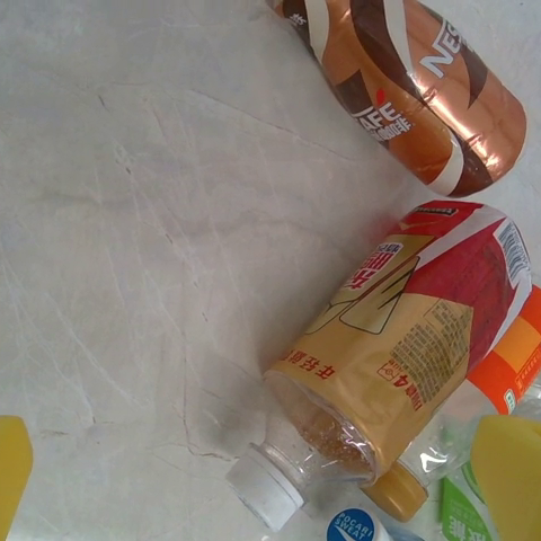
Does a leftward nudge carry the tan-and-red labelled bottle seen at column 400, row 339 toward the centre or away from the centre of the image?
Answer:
Toward the centre.
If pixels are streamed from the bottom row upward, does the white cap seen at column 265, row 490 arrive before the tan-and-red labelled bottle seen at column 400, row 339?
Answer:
Yes.
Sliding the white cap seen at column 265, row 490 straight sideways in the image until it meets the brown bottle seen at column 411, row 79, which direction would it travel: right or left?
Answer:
Right.
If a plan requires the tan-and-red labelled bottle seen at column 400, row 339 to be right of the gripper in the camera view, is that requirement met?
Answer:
Yes.
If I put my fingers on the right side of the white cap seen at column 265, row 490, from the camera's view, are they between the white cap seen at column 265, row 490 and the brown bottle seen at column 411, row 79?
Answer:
Yes.
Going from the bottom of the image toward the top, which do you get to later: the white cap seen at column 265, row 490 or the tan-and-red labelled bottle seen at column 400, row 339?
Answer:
The tan-and-red labelled bottle.
